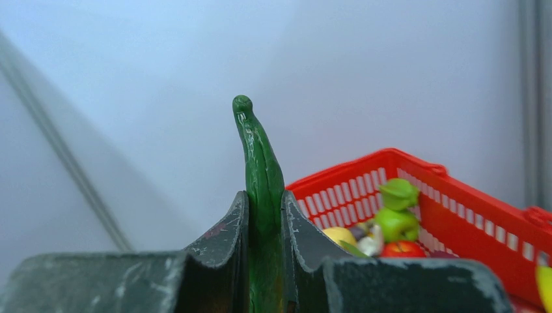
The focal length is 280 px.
The camera sees point x=69, y=63 at a depth of 30.4 in.
Going straight from point x=140, y=85 to the long green vegetable at x=260, y=147 covers 28.5 in.
Relative to the camera, point x=101, y=82 is deeper than point x=268, y=299 by 24.9 in.
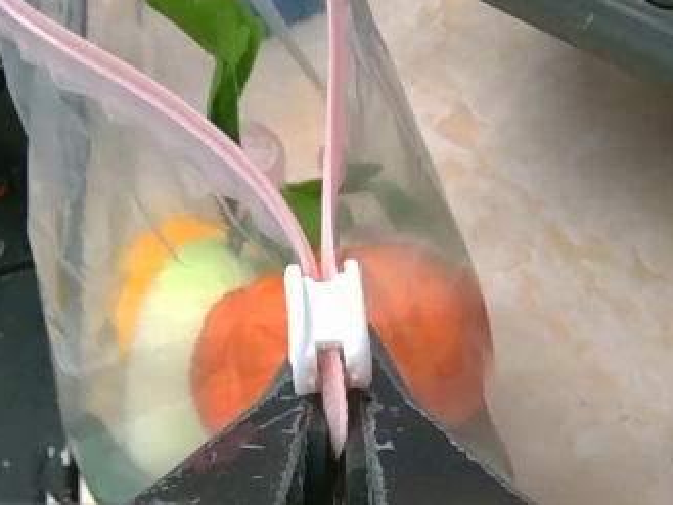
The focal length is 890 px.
The camera sees point x=643, y=121 at a depth of 20.3 in.
Going straight from point x=592, y=109 to point x=600, y=21 covers 7.7 in.
Relative to the camera, point x=498, y=246 is deeper than point x=571, y=27 by 5.2 in.
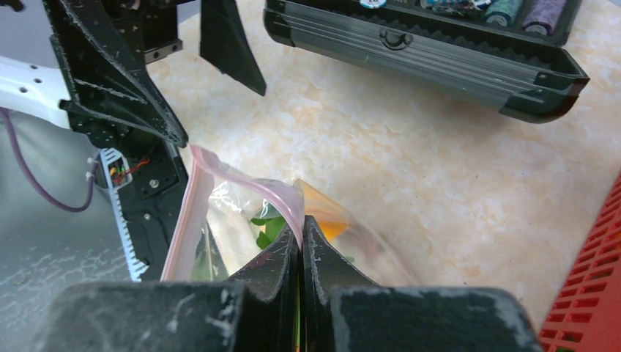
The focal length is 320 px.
The camera sees point x=460, y=111 at a depth of 18.3 in.
Going straight from point x=428, y=127 to point x=360, y=108 covers 4.2 in.
Relative to the camera, point x=428, y=127 is deeper than point x=555, y=83 by 7.9 in.
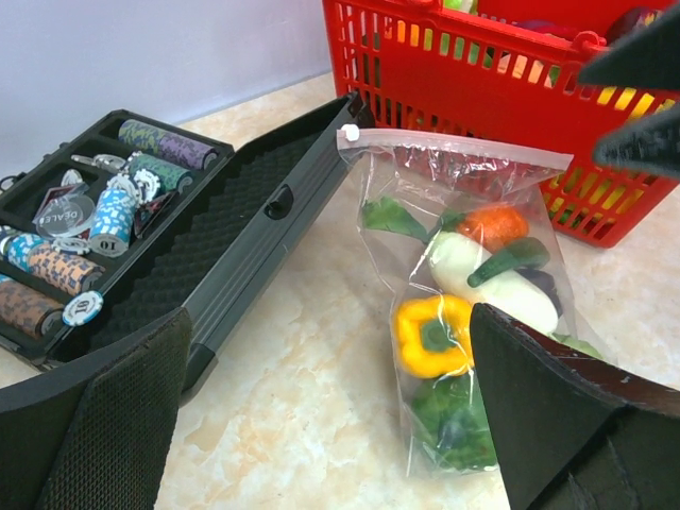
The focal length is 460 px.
The camera sees the white radish at x=488, y=286 at a depth of 15.3 in.
Going straight from the orange tomato at x=492, y=225 to the white radish at x=488, y=286 covers 3.1 in.
